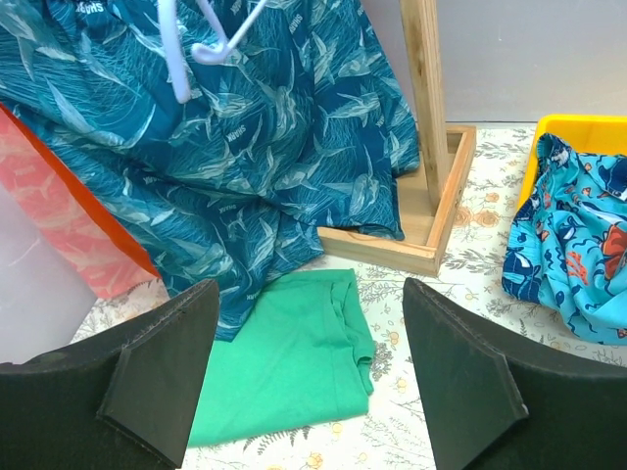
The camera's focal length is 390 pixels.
(1) Is the blue speckled garment at x=292, y=139 leftward or rightward of the gripper?
Solution: I'm going with left.
(2) How far forward until the jaws are level with the blue speckled garment at x=292, y=139?
Solution: It's 36.5 centimetres.
